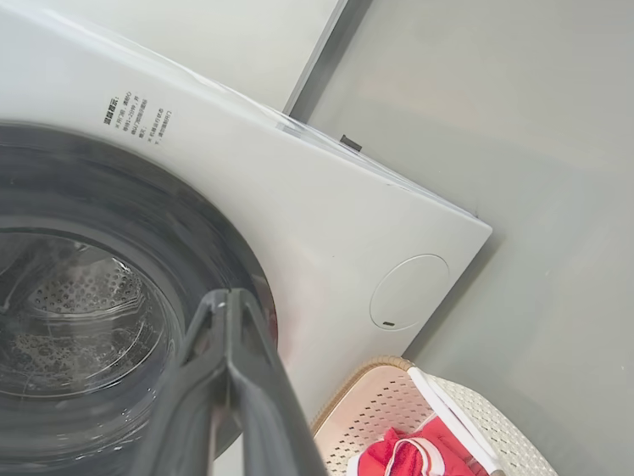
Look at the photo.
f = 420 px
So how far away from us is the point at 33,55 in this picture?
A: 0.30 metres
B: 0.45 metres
A
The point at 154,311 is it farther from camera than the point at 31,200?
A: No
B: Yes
B
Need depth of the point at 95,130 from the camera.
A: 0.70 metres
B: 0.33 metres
B
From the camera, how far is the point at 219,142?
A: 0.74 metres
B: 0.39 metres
B
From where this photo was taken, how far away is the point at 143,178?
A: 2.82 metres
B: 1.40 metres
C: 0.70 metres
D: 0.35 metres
D
